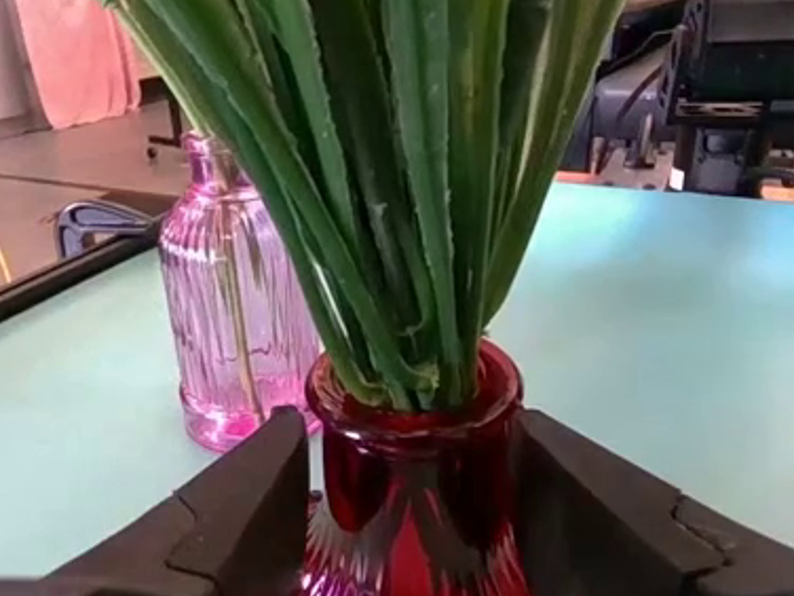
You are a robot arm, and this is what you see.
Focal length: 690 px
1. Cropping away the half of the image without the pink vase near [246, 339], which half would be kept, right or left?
Left
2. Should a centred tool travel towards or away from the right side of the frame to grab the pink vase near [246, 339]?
Away from
